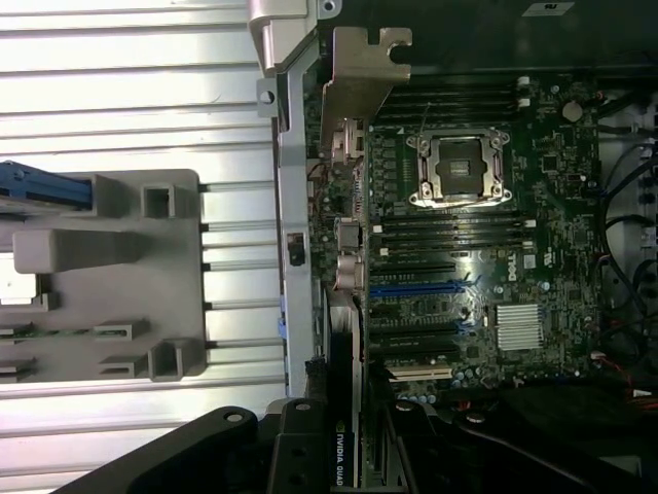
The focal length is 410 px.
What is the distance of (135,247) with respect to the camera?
1.320 feet

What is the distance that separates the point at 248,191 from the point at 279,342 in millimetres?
156

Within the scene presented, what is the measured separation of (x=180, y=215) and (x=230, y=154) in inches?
3.16

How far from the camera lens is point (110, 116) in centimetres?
40.3

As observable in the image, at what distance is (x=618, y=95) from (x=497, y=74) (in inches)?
5.28

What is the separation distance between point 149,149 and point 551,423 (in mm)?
438

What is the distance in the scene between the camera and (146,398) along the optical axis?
1.356 feet

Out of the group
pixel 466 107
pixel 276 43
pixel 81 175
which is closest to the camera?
pixel 276 43

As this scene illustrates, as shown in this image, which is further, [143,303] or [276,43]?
[143,303]

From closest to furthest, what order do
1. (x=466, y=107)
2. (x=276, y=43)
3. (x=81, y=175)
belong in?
(x=276, y=43) → (x=81, y=175) → (x=466, y=107)

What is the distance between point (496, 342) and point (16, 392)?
0.488m

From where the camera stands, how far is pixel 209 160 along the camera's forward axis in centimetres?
40.7

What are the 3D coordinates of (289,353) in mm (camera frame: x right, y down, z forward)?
(-24, 62, 247)

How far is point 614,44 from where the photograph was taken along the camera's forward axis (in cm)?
34.6

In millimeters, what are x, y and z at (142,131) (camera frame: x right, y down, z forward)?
(-187, -122, 406)

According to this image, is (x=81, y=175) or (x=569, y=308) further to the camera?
(x=569, y=308)

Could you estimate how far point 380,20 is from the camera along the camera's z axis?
0.272m

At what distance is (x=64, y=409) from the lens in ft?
1.348

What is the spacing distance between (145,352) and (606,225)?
47.6 cm

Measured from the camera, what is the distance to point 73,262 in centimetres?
28.6

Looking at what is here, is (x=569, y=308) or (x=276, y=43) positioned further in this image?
(x=569, y=308)

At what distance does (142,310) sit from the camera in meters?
0.405

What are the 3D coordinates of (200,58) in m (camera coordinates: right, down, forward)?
(-0.127, -0.194, 0.402)
